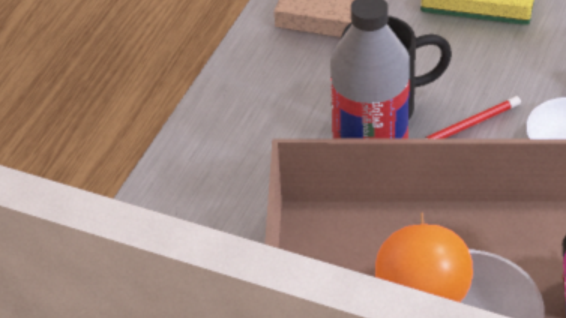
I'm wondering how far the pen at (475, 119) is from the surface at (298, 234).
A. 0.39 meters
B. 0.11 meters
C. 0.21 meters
C.
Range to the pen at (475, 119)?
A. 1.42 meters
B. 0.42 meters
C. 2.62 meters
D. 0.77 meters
A.
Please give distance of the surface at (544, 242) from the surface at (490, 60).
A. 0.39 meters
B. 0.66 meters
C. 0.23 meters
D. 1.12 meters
C.
